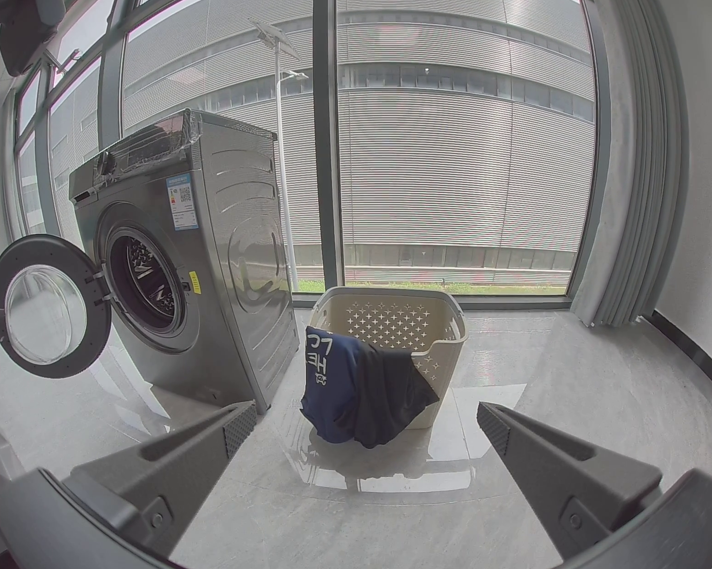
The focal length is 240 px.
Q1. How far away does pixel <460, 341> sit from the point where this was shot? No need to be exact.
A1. 466 millimetres

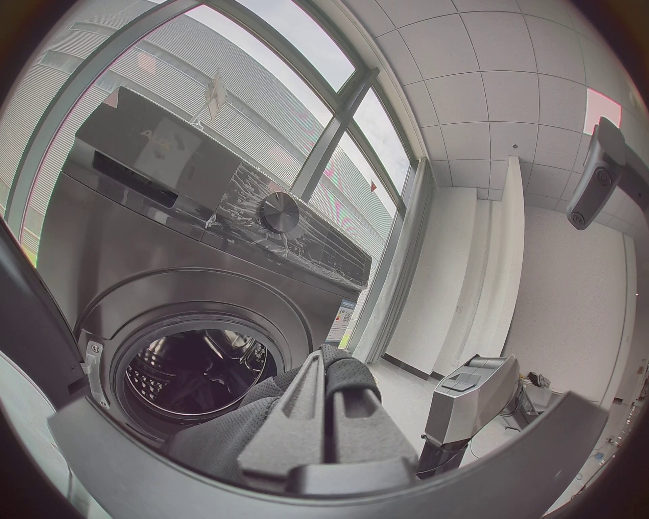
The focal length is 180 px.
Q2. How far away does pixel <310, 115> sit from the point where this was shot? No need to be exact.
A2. 1099 millimetres

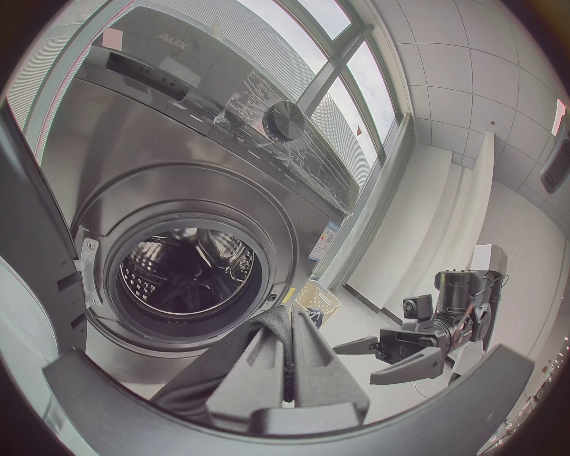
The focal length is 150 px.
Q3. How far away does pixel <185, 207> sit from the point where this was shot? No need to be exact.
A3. 187 millimetres

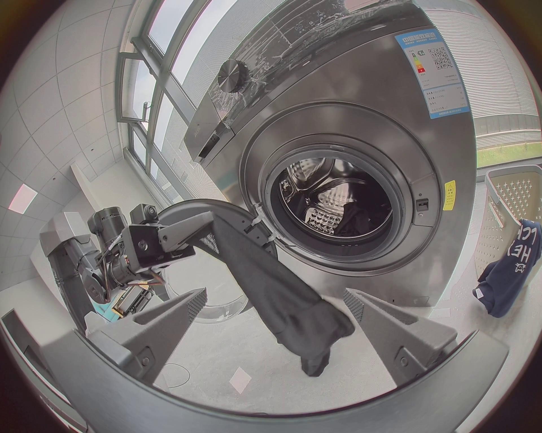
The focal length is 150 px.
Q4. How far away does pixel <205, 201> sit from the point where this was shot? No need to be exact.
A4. 375 millimetres

